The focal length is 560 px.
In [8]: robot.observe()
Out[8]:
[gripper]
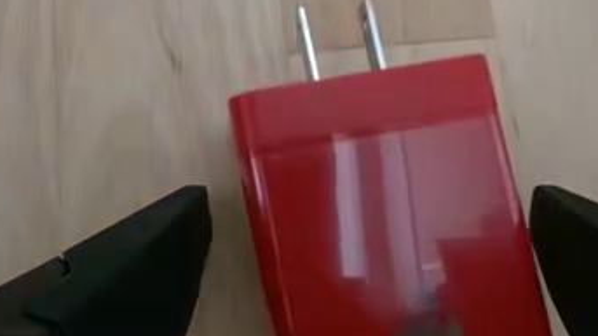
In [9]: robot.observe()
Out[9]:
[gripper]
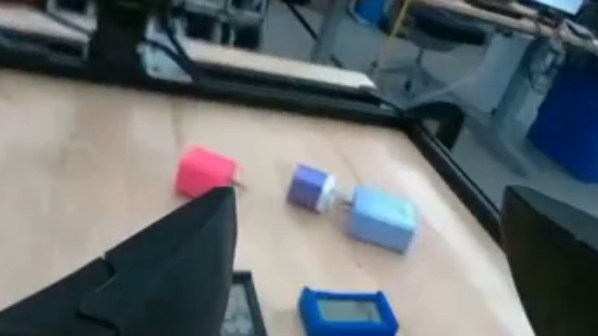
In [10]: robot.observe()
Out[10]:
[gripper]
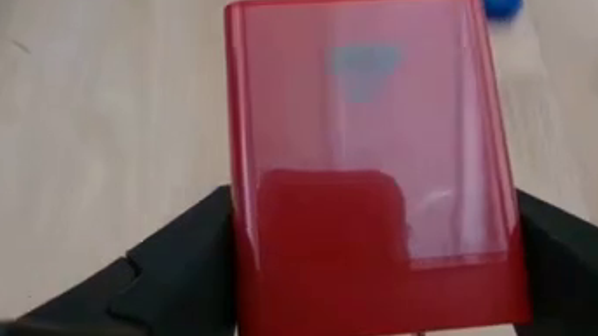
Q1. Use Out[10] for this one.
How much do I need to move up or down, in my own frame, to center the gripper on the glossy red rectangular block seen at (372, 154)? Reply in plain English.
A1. Just 1.9 cm up.

